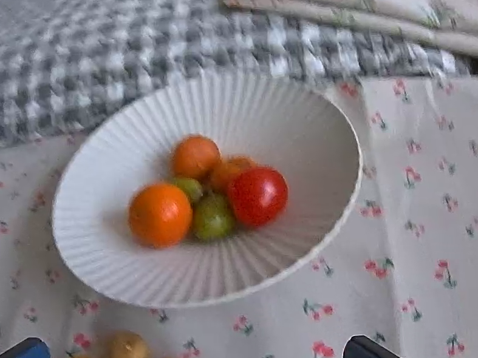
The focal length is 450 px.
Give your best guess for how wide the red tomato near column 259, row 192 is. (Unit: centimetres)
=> 3.7
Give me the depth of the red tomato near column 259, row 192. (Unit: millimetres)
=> 270
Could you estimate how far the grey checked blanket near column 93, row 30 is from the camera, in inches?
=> 17.2
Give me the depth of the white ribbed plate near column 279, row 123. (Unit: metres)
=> 0.329
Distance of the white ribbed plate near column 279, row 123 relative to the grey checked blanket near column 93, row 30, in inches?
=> 9.6
